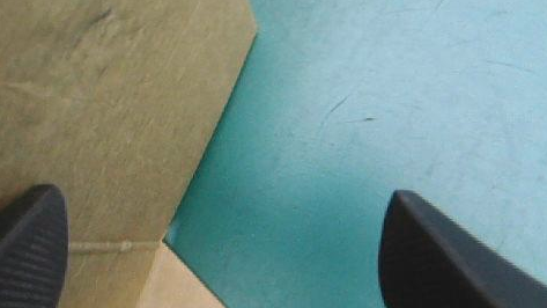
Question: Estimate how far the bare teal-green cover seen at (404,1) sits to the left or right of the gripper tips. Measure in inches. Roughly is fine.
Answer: right by 3

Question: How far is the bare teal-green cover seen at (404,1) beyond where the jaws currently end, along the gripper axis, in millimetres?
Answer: 137

